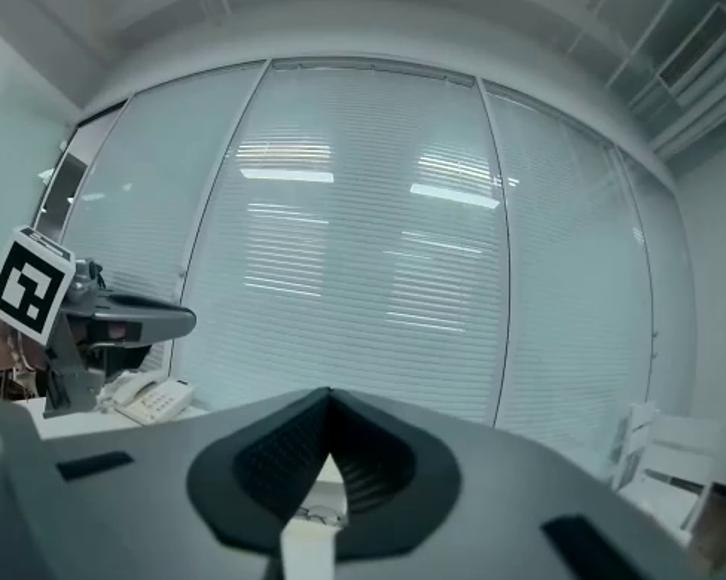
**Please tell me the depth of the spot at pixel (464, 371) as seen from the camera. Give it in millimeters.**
658

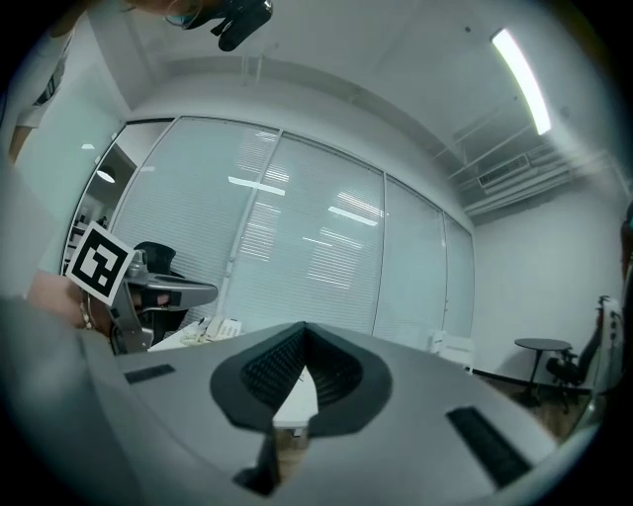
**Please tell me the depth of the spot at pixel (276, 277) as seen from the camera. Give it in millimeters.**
944

